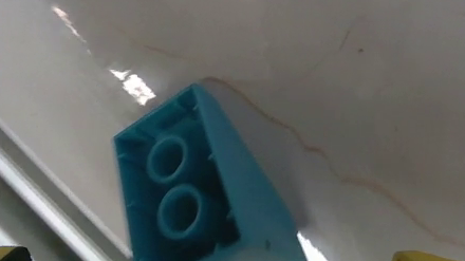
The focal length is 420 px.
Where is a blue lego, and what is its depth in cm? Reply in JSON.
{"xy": [212, 228], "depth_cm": 10.0}
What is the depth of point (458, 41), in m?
0.103
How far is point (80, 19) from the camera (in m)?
0.126
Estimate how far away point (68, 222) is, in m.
0.153
